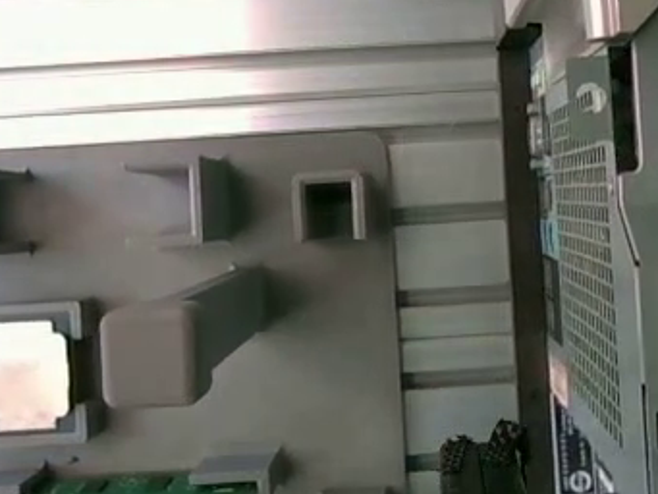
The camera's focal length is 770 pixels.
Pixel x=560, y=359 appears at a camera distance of 32 cm.
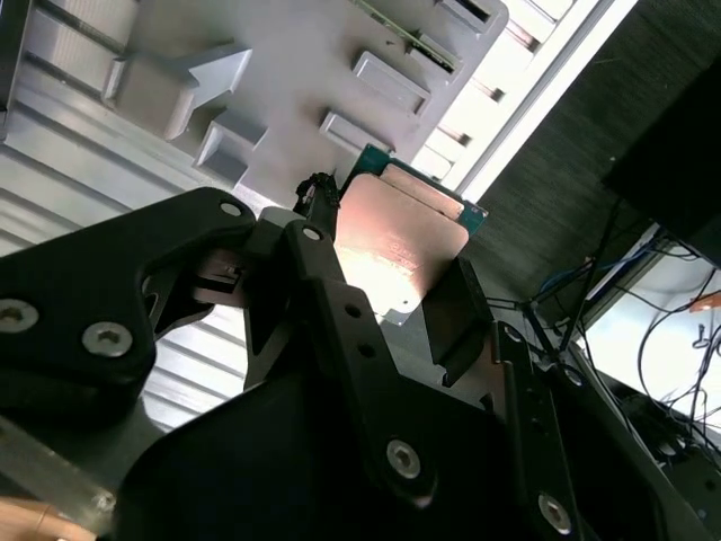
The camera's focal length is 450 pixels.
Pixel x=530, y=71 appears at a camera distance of 32 cm.
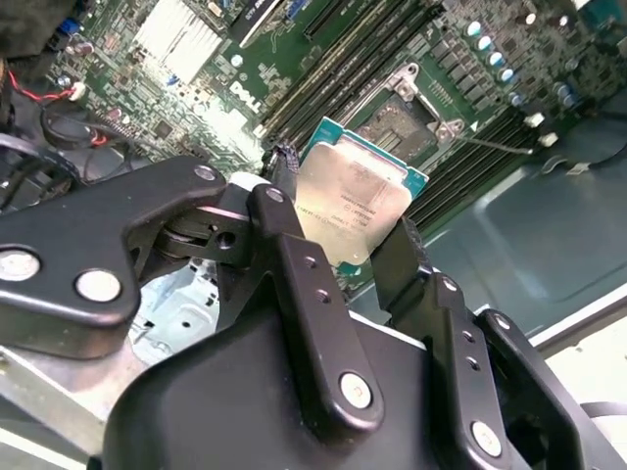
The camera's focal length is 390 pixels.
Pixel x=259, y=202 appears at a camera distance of 11 cm.
